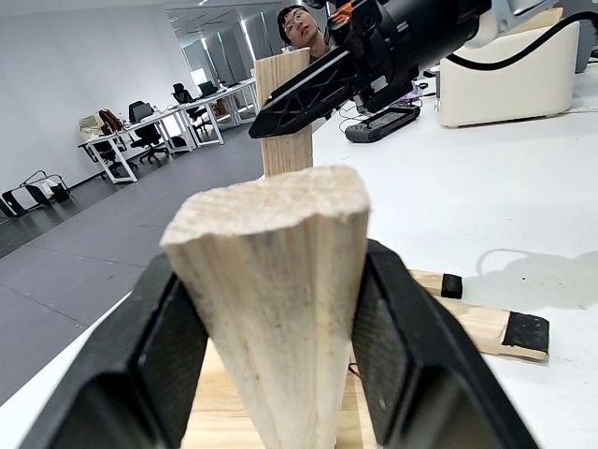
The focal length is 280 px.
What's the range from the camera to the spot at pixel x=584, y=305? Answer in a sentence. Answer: The distance between the lens and the spot at pixel x=584, y=305 is 22.5 cm.
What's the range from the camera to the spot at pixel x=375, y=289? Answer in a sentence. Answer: The distance between the lens and the spot at pixel x=375, y=289 is 6.4 cm.
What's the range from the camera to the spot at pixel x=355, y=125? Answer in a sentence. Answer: The distance between the lens and the spot at pixel x=355, y=125 is 75.8 cm.
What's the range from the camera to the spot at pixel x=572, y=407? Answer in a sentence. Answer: The distance between the lens and the spot at pixel x=572, y=407 is 17.3 cm.
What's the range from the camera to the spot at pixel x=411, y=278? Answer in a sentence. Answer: The distance between the lens and the spot at pixel x=411, y=278 is 6.5 cm.
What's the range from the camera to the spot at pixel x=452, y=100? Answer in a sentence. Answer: The distance between the lens and the spot at pixel x=452, y=100 is 60.0 cm.
